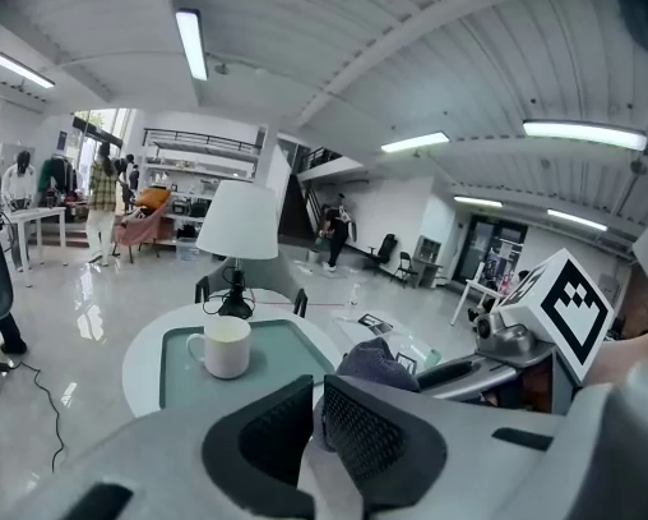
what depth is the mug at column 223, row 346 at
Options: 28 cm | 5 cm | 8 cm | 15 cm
28 cm
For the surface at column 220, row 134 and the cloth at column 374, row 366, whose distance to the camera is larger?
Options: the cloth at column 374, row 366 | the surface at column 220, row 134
the surface at column 220, row 134
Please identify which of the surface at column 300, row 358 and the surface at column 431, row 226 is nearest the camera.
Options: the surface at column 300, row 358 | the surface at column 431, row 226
the surface at column 300, row 358
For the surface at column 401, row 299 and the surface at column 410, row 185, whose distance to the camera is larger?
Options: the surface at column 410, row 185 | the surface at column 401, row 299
the surface at column 410, row 185
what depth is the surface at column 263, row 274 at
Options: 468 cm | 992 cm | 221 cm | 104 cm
104 cm
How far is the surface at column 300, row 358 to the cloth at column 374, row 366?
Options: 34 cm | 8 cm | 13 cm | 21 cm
34 cm
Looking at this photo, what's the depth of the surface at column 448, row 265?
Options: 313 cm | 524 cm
524 cm
